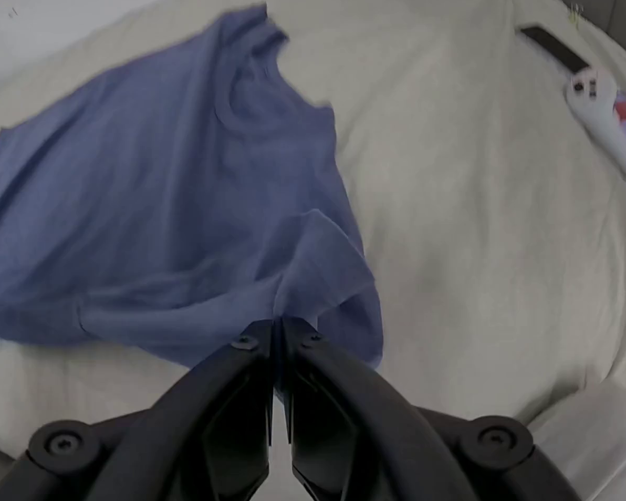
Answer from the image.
The depth of the spot at (139, 30) is 48.6 cm.
The camera depth at the spot at (163, 281) is 20.3 cm.
The difference in camera distance, the spot at (439, 9) minus the spot at (472, 346), is 14.2 cm.
